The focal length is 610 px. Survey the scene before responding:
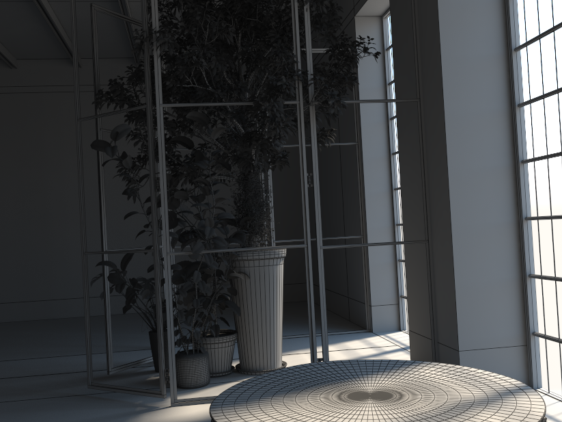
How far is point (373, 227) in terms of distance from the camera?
7.21m

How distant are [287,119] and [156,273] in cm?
154

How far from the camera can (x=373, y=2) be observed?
6.86 m

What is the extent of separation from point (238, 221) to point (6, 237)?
19.6ft

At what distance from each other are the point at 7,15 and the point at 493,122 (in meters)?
6.59

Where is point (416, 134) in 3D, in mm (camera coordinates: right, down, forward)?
(1124, -633, 5045)

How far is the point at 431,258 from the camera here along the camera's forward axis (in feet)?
15.9

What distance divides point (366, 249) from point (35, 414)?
162 inches

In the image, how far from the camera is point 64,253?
999 cm

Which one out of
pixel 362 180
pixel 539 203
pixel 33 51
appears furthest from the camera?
pixel 33 51

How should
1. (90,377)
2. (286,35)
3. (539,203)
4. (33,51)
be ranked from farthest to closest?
(33,51)
(286,35)
(90,377)
(539,203)

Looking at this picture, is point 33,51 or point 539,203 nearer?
point 539,203

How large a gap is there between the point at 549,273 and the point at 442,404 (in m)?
1.78

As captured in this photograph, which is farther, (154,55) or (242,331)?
(242,331)

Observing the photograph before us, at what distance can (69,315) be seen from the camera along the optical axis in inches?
392

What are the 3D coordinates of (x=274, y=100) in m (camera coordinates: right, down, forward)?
(-0.05, -0.83, 4.57)

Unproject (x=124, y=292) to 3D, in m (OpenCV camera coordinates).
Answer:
(-2.63, 1.37, 10.12)

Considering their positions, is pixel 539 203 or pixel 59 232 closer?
pixel 539 203

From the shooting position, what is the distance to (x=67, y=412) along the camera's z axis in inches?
176

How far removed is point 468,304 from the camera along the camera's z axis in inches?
177

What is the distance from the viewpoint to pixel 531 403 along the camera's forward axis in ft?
9.59

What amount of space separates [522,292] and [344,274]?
385cm

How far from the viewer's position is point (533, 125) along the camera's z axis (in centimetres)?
439
